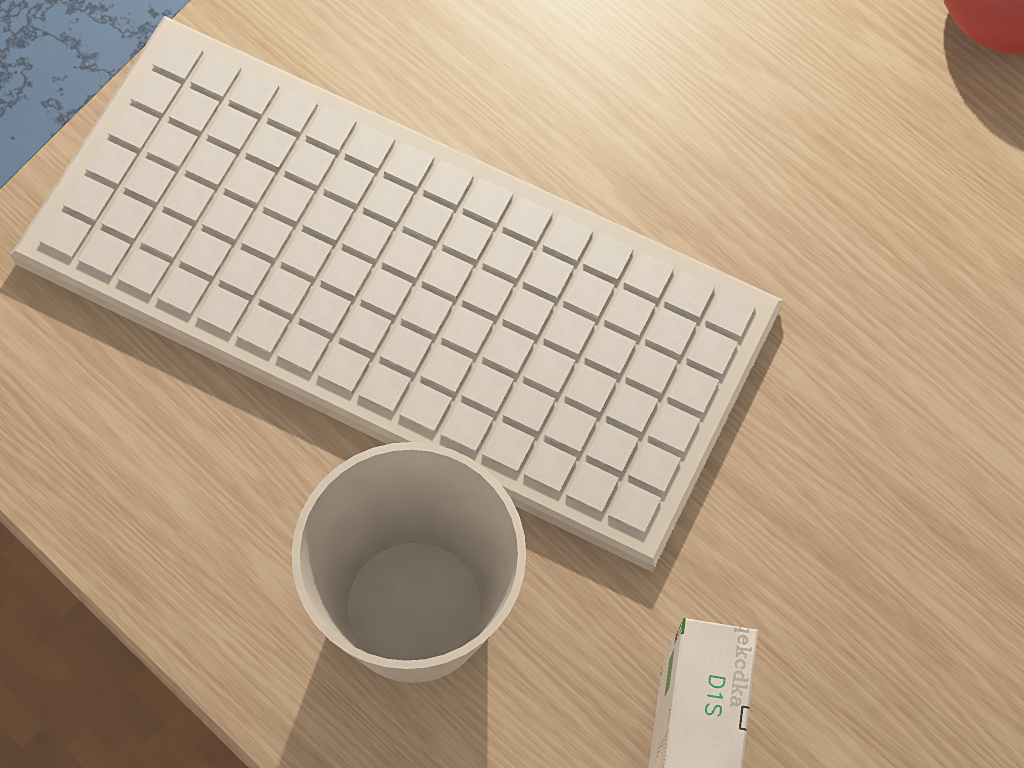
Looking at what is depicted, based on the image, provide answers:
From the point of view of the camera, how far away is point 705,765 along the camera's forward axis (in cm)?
69.4

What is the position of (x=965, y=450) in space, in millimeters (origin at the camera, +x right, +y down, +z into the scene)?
(190, 28, 824)

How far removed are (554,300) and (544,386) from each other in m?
0.040

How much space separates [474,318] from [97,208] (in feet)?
0.549

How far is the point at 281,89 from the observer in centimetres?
85.9

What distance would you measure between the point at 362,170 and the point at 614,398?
14.8cm

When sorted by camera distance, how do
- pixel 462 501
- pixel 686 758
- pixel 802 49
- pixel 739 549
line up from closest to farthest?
pixel 686 758 < pixel 462 501 < pixel 739 549 < pixel 802 49

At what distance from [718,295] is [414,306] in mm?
128

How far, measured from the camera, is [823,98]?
2.887 ft

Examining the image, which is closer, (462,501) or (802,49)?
(462,501)

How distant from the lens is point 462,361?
814 mm

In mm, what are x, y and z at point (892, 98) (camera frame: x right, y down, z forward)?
(170, -128, 881)

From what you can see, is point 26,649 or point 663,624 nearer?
point 663,624

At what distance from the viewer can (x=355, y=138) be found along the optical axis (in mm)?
848

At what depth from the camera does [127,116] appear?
849 millimetres

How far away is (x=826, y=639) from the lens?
79.4 centimetres

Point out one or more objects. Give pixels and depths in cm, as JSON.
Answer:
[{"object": "cup", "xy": [409, 558], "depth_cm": 79.7}]

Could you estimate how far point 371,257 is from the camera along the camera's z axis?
830 mm
